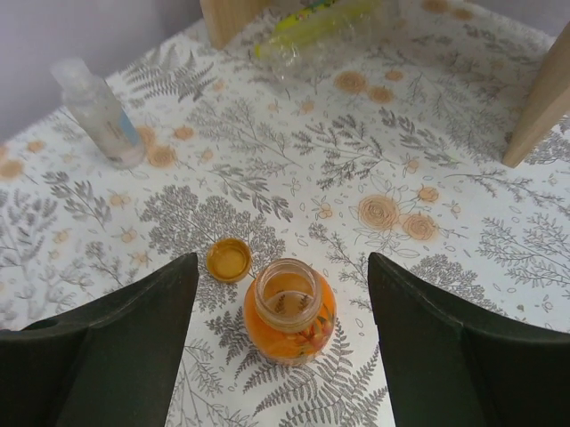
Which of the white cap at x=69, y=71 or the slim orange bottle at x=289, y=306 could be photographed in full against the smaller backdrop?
the white cap

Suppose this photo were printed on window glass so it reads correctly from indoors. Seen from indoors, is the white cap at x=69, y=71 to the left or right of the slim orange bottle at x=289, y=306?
left

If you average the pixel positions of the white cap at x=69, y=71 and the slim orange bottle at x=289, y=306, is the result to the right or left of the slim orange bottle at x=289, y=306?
left

